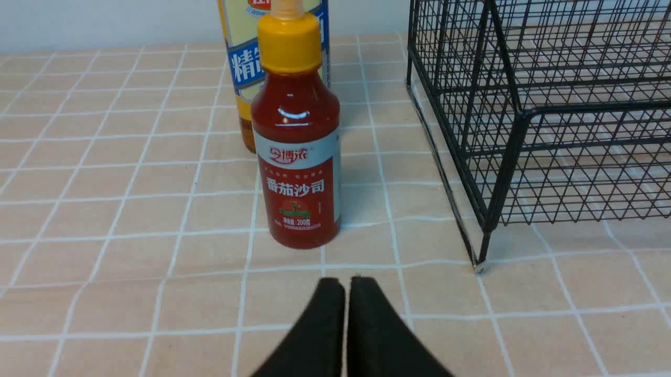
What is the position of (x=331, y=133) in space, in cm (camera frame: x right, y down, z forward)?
(-0.4, -3.3, 26.0)

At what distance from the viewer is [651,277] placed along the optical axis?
0.949 ft

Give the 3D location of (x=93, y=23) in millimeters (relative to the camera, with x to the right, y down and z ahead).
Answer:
(-272, -190, 529)

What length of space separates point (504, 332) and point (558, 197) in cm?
12.8

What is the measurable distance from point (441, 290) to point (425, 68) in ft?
0.675

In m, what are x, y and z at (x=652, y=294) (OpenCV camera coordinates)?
(0.185, 0.059, 0.280)

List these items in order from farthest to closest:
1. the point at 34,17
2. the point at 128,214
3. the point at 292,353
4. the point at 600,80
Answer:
1. the point at 34,17
2. the point at 600,80
3. the point at 128,214
4. the point at 292,353

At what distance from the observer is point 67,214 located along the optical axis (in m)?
0.339

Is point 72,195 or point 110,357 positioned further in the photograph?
point 72,195

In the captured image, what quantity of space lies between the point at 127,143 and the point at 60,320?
0.176 m

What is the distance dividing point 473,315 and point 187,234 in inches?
7.54

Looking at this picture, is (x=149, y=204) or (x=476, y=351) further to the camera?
(x=149, y=204)

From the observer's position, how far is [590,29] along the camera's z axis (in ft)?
1.817

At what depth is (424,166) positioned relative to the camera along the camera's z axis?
37.3 centimetres

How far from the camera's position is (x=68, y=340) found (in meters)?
0.263

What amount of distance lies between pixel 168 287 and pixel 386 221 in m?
0.147

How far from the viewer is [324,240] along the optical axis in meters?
0.309

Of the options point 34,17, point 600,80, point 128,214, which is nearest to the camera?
point 128,214

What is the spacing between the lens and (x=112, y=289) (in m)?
0.289

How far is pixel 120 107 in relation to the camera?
44.8 cm

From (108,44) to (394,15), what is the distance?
0.330m

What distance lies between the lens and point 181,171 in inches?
14.74

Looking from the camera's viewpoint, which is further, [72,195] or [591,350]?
[72,195]
